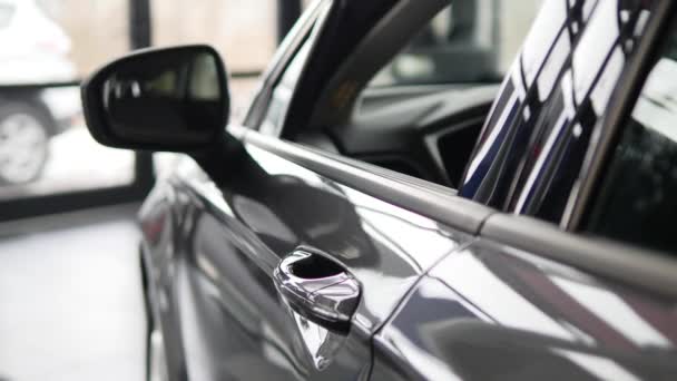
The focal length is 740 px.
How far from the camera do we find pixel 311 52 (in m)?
1.33

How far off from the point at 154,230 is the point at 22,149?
4.62 metres

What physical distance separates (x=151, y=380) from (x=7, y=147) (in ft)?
15.2

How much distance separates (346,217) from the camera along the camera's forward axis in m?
0.92

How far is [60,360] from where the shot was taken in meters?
3.05

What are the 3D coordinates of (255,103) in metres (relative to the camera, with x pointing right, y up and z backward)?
(-0.17, 0.18, -1.52)

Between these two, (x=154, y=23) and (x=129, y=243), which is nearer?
(x=129, y=243)

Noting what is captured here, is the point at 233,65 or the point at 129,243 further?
the point at 233,65

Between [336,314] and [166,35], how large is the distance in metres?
5.49

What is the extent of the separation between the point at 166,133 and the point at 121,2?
15.5 ft

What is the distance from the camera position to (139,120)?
4.23 feet

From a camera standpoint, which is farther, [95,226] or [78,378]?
[95,226]

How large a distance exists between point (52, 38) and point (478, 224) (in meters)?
5.55

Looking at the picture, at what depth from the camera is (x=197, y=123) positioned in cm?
134

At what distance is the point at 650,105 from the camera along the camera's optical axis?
0.70m

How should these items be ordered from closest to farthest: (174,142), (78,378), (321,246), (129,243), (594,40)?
(594,40) < (321,246) < (174,142) < (78,378) < (129,243)

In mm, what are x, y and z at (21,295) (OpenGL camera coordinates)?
(-1648, -548, -3840)

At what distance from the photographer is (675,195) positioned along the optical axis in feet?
2.27

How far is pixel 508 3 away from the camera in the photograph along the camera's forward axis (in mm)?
4426

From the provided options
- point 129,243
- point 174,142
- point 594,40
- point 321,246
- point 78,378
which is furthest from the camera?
point 129,243

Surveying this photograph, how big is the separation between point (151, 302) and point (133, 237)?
10.8 feet

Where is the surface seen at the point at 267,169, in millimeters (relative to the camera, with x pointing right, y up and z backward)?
(-116, 34, -1212)

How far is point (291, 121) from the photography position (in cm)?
137
